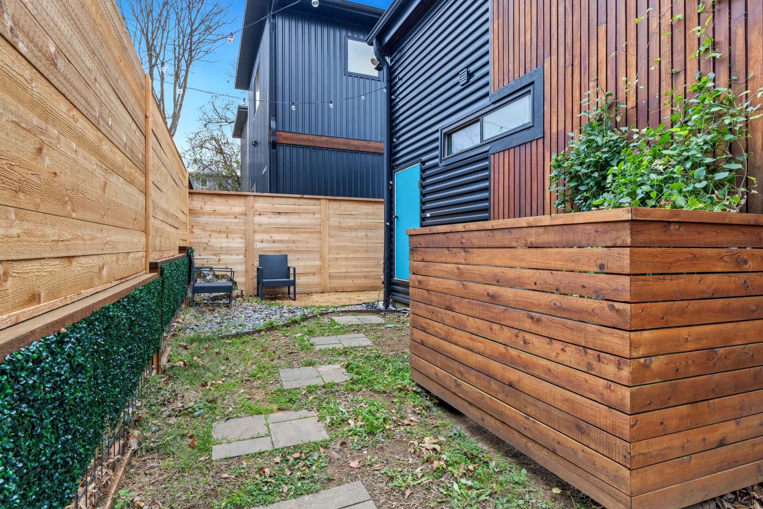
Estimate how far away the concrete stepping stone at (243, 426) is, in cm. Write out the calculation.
Edges: (212, 434), (266, 426)
Actual span: about 32.3 cm
Span in pixels = sqrt((266 - 212)^2 + (434 - 426)^2) = 55 px
Focal length: about 380 px
Distance from the camera = focal length * actual span / span in pixels = 380 * 32.3 / 55 = 223.2 cm
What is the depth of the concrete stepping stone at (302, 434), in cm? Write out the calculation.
Edges: (271, 436), (323, 427)
Actual span: about 31.3 cm
Span in pixels = sqrt((323 - 271)^2 + (436 - 427)^2) = 53 px
Distance from the camera = focal length * actual span / span in pixels = 380 * 31.3 / 53 = 224.4 cm
